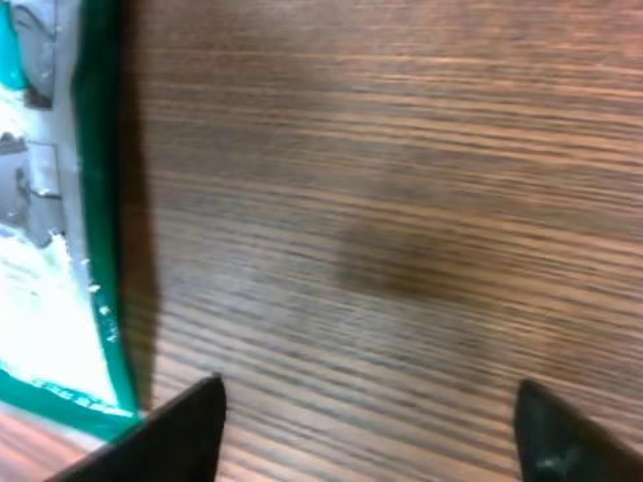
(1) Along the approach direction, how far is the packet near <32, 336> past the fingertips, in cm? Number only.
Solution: 5.4
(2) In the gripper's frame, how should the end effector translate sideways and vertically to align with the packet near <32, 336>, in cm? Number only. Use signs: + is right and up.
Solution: [-12.2, -2.5]
